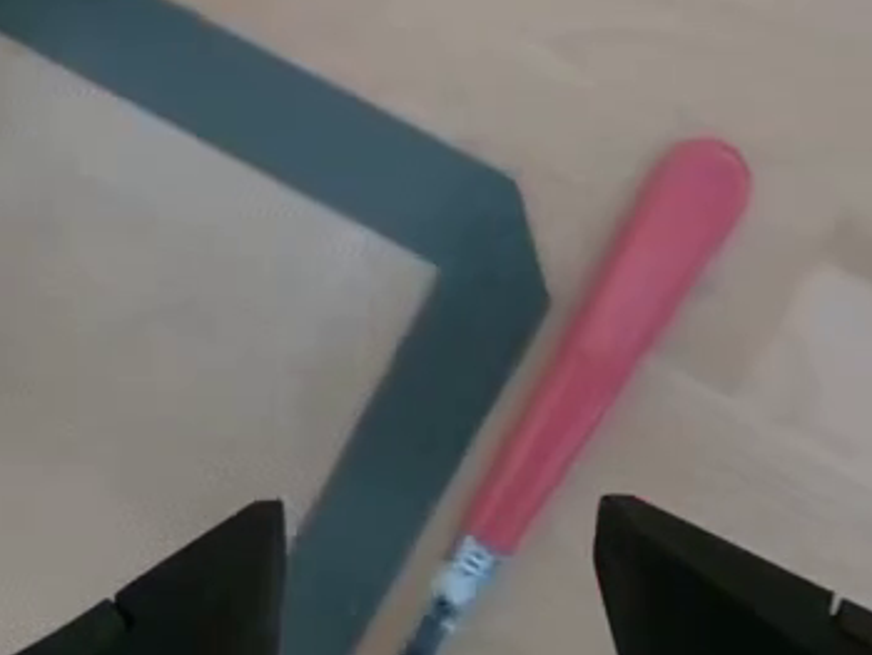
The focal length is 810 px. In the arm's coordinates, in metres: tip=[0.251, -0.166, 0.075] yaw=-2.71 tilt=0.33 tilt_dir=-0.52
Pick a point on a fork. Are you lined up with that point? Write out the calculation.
Fork: at (556, 437)
Where the gripper would land: (474, 441)
Offset right in the picture ≈ 0.019 m
Offset up in the picture ≈ 0.002 m
Picture right, in the arm's axes = (cos(yaw), sin(yaw)) = (cos(-2.71), sin(-2.71)) = (-0.908, -0.418)
Picture up, in the arm's axes = (-sin(yaw), cos(yaw)) = (0.418, -0.908)
Move = offset right × picture right + offset up × picture up = 0.019 × (-0.908, -0.418) + 0.002 × (0.418, -0.908) = (-0.016, -0.010) m
New position = tip + move = (0.251, -0.166) + (-0.016, -0.010) = (0.235, -0.176) m
Distance to move = √((-0.016)² + (-0.010)²) = 0.019 m
Lined up (within 0.02 m)? 0.019 < 0.02, so yes
